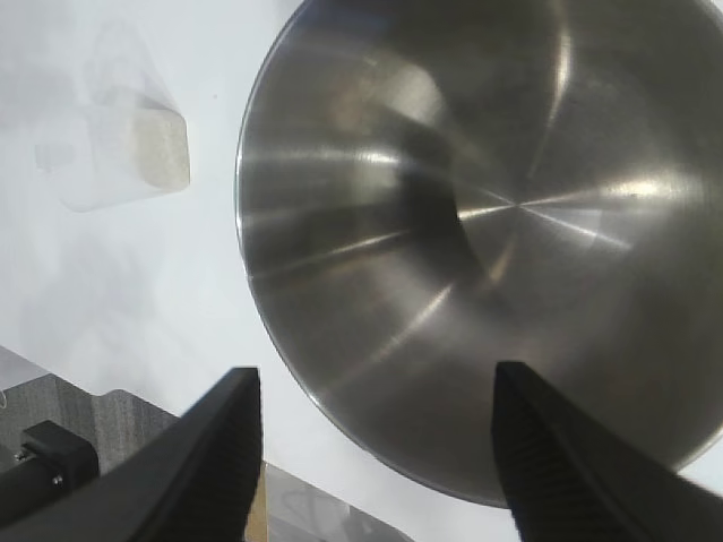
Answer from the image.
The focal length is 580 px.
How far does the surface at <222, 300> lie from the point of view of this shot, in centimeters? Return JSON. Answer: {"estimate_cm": 37.8}
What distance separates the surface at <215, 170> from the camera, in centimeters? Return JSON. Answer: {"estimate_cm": 36.1}
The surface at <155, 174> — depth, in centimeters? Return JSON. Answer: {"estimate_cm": 35.9}
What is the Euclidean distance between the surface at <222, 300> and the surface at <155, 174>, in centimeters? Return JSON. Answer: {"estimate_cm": 8.9}
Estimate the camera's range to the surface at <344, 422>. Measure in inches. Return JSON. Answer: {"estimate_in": 9.2}
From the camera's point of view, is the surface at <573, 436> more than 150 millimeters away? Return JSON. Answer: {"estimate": false}
